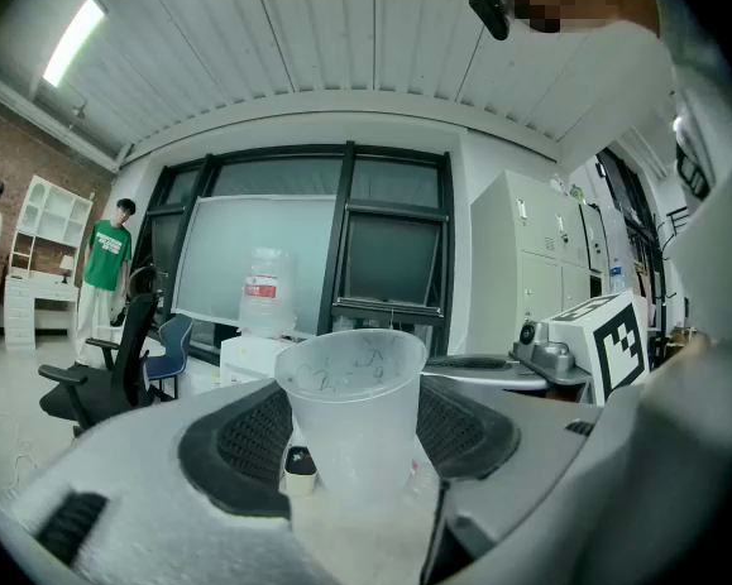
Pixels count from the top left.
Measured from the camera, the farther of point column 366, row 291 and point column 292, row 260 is point column 366, row 291.
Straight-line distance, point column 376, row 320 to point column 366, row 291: 0.32 meters.
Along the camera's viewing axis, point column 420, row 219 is 1.46 meters out.
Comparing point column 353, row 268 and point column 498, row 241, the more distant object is point column 353, row 268.
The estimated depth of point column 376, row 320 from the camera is 1.39 meters.
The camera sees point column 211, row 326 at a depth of 1.56 meters.
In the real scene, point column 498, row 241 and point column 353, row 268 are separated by 1.09 meters, point to point.
